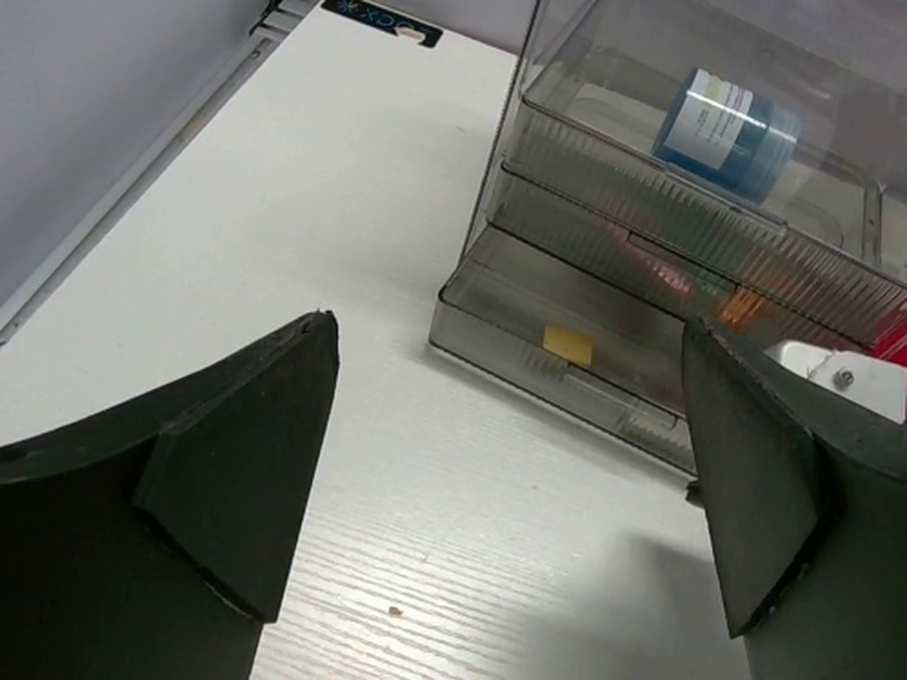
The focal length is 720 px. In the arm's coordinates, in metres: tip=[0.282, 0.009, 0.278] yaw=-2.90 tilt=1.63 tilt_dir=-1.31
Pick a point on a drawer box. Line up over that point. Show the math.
Drawer box: pixel (727, 224)
Going straight down, the gripper lands at: (362, 651)
Gap right in the image ≈ 0.153 m
Gap up in the image ≈ 0.190 m
Image right, in the arm's axes = (cos(yaw), sin(yaw)) = (cos(-2.90), sin(-2.90)) = (-0.971, -0.239)
Image up, in the arm's axes = (-sin(yaw), cos(yaw)) = (0.239, -0.971)
Move = gap right * image right + gap up * image up = 0.153 * (-0.971, -0.239) + 0.190 * (0.239, -0.971) = (-0.103, -0.221) m
Goal = tip + move = (0.282, 0.009) + (-0.103, -0.221) = (0.179, -0.212) m
Length of the move = sqrt((-0.103)^2 + (-0.221)^2) = 0.244 m
Lined up already (within 0.02 m)? 0.244 >= 0.02, so no
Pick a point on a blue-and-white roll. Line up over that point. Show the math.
Blue-and-white roll: pixel (727, 137)
Going straight down, the gripper lands at: (362, 651)
Gap right in the image ≈ 0.149 m
Gap up in the image ≈ 0.235 m
Image right, in the arm's axes = (cos(yaw), sin(yaw)) = (cos(-2.90), sin(-2.90)) = (-0.971, -0.239)
Image up, in the arm's axes = (-sin(yaw), cos(yaw)) = (0.239, -0.971)
Move = gap right * image right + gap up * image up = 0.149 * (-0.971, -0.239) + 0.235 * (0.239, -0.971) = (-0.089, -0.264) m
Goal = tip + move = (0.282, 0.009) + (-0.089, -0.264) = (0.193, -0.255) m
Length of the move = sqrt((-0.089)^2 + (-0.264)^2) = 0.279 m
Lined up already (within 0.02 m)? 0.279 >= 0.02, so no
